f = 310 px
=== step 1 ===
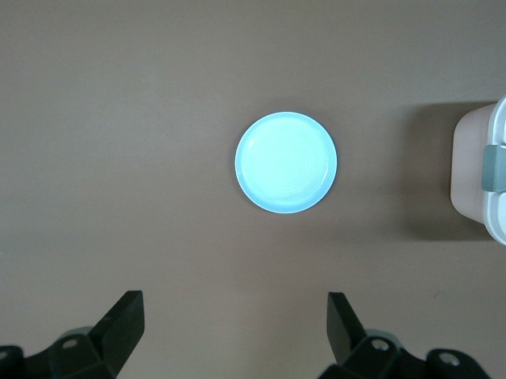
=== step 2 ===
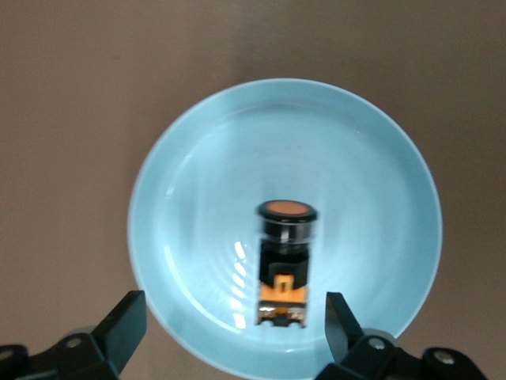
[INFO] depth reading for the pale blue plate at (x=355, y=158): 7.3 inches.
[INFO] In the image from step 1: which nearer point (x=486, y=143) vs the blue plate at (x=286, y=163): Point (x=486, y=143).
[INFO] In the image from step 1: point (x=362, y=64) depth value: 22.2 inches.
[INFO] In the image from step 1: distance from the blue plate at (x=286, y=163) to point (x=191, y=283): 12.0 inches.
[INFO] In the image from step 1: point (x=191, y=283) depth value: 24.7 inches.
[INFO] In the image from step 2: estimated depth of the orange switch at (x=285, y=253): 6.6 inches.
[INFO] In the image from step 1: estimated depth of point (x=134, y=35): 22.6 inches.
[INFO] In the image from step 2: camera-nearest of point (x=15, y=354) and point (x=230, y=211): Point (x=15, y=354).
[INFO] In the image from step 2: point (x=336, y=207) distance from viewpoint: 7.6 inches.
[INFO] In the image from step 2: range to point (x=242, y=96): 7.1 inches.
